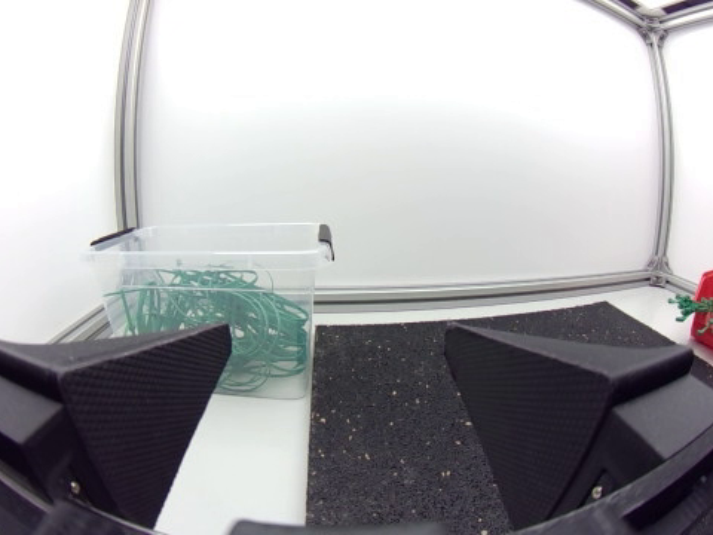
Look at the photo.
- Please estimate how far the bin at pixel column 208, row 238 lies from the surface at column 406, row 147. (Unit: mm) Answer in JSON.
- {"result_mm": 386}
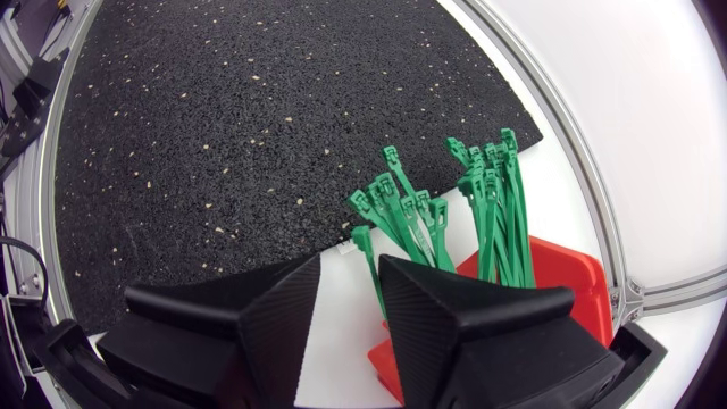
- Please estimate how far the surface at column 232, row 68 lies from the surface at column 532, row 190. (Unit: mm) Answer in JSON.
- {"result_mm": 363}
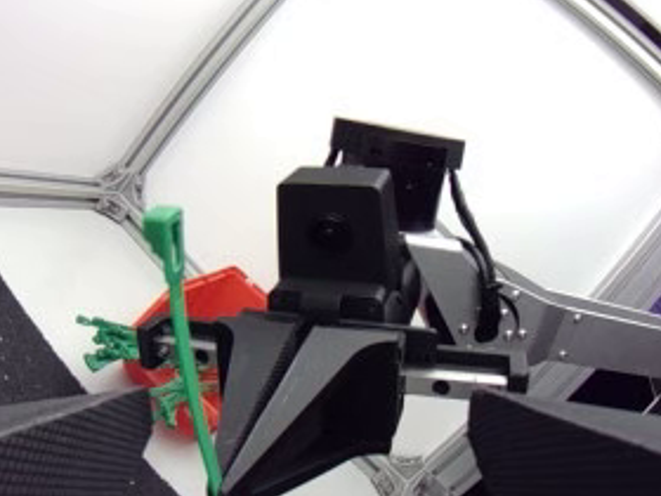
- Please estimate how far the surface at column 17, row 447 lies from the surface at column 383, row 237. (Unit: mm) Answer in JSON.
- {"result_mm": 165}
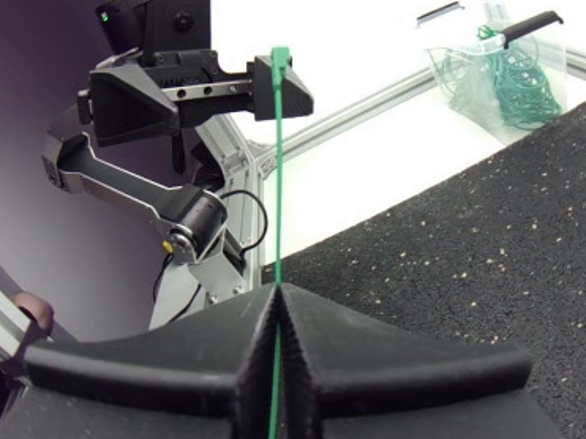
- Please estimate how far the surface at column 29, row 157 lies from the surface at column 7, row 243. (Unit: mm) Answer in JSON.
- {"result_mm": 458}
